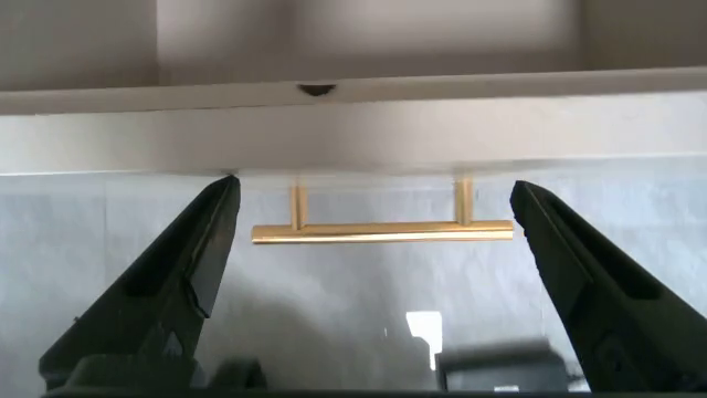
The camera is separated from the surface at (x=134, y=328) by 2.7 in.
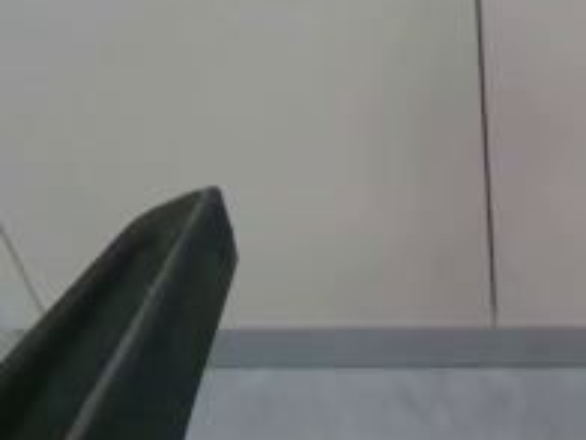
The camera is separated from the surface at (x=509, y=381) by 37.1 in.
